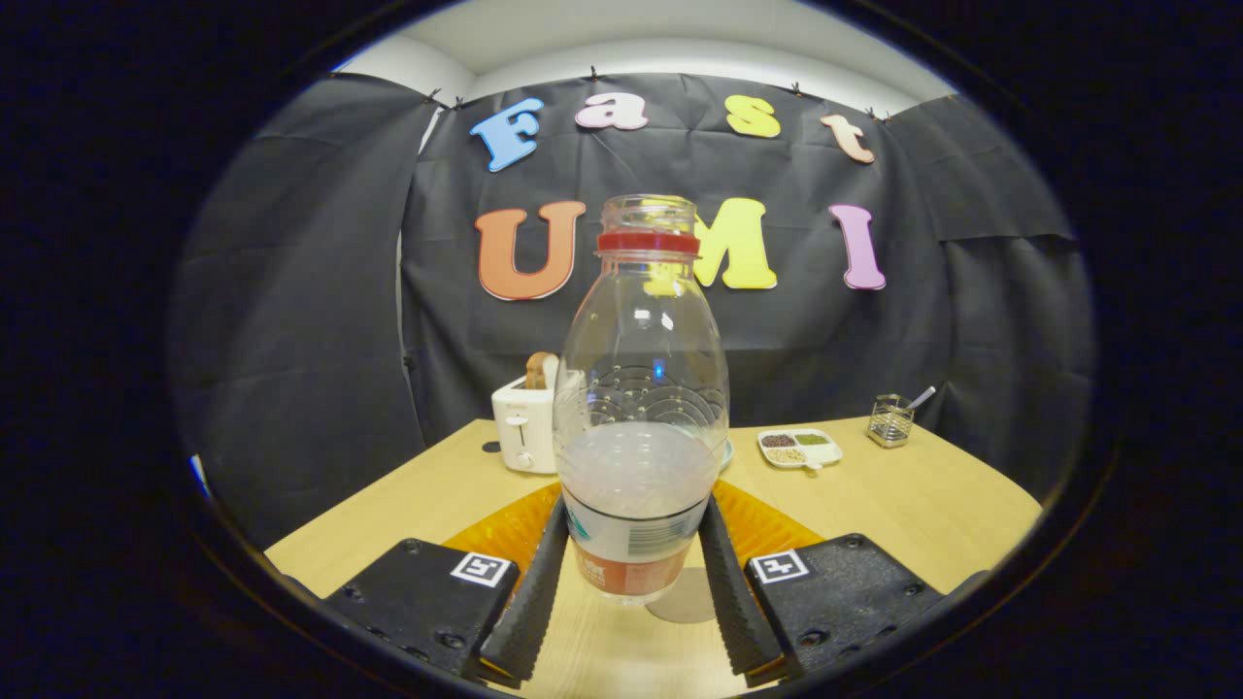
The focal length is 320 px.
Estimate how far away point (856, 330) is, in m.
0.690
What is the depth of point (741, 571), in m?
0.069
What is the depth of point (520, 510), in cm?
11.1
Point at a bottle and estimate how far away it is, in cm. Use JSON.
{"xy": [641, 401], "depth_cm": 8.8}
